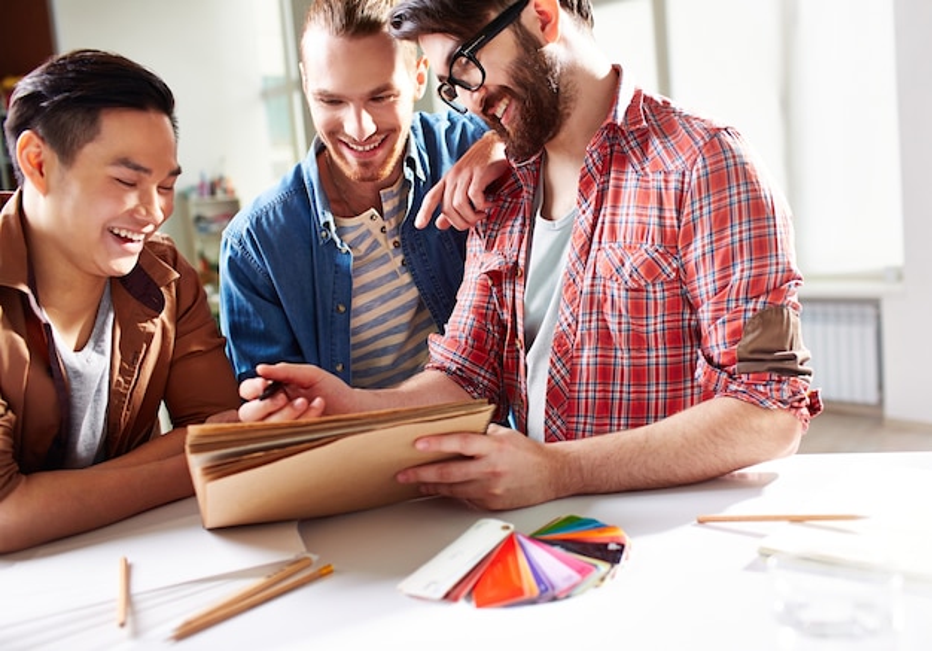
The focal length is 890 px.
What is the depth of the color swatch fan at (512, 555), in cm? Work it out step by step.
Edges: (420, 567), (625, 560)
Physical span ≈ 21.3 cm
Span in the image = √((625 − 420)² + (567 − 560)²) = 205 px
Distance from the camera = focal length × physical span / span in the image = 890 × 21.3 / 205 = 92.5 cm
